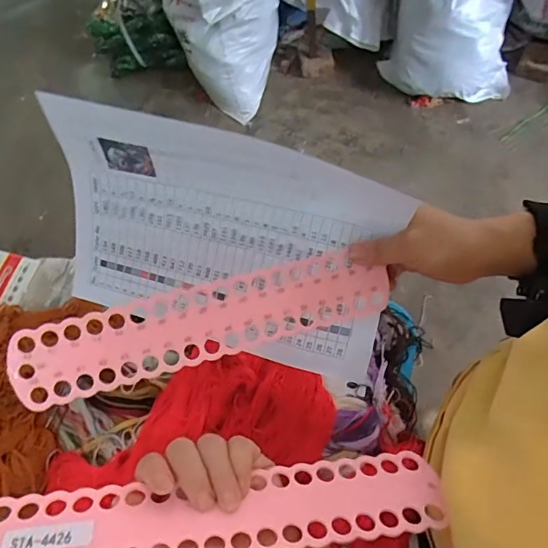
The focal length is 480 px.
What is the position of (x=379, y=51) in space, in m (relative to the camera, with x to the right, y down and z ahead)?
(0.476, -1.010, 2.177)

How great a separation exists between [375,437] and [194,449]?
0.234 meters

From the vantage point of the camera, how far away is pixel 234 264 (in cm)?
43.6

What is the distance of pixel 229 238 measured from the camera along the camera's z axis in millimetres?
435

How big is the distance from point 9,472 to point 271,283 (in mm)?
342

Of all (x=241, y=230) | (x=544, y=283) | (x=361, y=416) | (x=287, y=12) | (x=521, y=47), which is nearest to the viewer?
(x=544, y=283)

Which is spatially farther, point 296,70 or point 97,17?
point 296,70

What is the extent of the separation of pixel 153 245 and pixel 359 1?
7.616 feet

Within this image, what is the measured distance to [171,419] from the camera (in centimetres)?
48.4

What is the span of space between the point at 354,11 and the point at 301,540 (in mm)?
2405

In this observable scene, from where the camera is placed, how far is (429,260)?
0.383 m

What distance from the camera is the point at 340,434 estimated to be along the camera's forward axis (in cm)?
48.1

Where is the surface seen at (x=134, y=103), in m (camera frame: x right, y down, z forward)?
(-0.724, -0.882, 2.484)

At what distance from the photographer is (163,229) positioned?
1.468 ft

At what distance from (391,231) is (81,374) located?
0.266m

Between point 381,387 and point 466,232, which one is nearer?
point 466,232

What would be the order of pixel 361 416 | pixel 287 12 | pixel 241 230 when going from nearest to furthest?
pixel 241 230
pixel 361 416
pixel 287 12

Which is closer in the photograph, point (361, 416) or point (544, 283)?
point (544, 283)

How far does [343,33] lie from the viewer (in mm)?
2219

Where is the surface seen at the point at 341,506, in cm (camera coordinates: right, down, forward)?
(4.4, 15.2, 31.4)

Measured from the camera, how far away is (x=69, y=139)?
40.9 cm

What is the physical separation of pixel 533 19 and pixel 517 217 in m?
1.872

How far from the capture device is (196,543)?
0.288 metres
